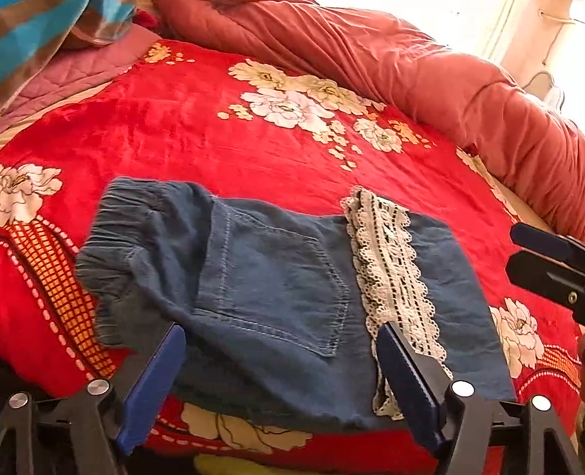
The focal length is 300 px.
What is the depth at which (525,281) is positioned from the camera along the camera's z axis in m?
0.117

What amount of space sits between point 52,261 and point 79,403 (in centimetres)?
15.2

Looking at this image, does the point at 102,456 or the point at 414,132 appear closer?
the point at 102,456

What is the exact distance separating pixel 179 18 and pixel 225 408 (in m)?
0.824

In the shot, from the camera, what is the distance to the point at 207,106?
39.5 centimetres

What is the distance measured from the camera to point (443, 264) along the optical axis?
0.283 m

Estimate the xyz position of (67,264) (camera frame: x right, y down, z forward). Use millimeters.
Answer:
(-152, 16, 163)

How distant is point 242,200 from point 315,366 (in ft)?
0.470

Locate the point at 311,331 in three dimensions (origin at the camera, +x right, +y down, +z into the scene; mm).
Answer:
(13, 61, 188)

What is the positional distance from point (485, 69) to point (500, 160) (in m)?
0.279

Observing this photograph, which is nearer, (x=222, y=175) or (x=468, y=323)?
(x=468, y=323)

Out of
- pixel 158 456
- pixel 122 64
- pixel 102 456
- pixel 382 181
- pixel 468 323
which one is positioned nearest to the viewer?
pixel 102 456

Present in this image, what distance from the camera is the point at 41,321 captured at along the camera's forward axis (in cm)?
13.3

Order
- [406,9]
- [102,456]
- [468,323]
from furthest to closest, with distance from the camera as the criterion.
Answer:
1. [406,9]
2. [468,323]
3. [102,456]

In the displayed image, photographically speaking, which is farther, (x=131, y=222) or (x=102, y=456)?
(x=131, y=222)

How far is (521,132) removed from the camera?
627 millimetres

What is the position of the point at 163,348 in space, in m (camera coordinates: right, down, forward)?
(-0.043, 0.037, 0.091)

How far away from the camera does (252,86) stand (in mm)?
507

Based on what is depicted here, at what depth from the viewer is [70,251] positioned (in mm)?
169

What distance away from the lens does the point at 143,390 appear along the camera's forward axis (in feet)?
0.232

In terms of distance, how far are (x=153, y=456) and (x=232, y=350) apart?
0.306ft

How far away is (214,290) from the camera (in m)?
0.156

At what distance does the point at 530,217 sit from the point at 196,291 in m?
0.870
